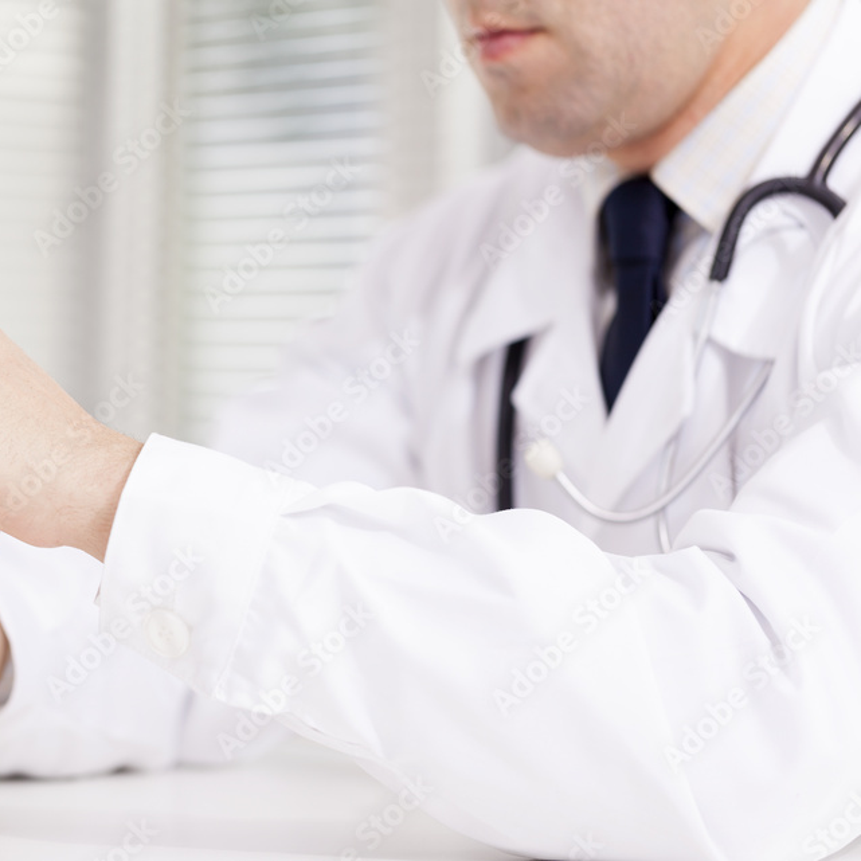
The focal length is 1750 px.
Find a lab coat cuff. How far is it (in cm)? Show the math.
Location: (191, 559)
Opposite edges: (175, 674), (207, 449)
Apparent size = sqrt((207 - 175)^2 + (674 - 449)^2) = 227 px
True size: about 11.5 cm
Depth = focal length * true size / apparent size = 1750 * 11.5 / 227 = 88.7 cm
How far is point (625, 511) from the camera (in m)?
1.15
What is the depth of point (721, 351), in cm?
112.7
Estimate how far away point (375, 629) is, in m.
0.86
